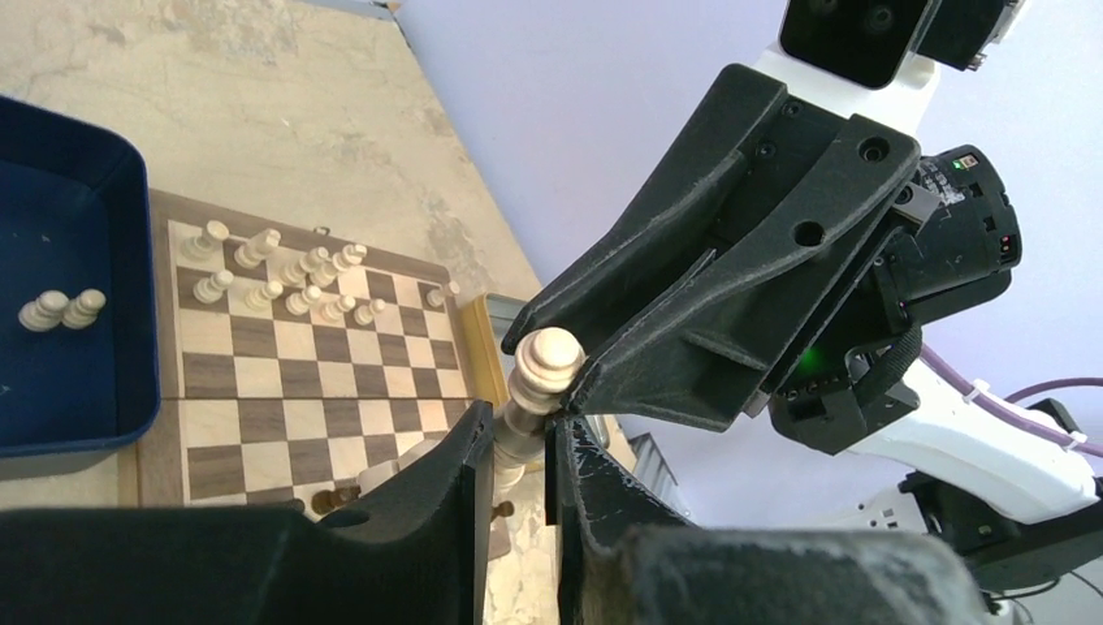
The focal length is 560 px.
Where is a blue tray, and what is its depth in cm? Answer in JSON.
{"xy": [78, 374], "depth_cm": 30.7}
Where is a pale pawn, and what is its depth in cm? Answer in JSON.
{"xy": [254, 250], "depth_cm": 38.2}
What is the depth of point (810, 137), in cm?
17.1
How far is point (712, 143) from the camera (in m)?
0.169
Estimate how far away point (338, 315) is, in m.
0.435
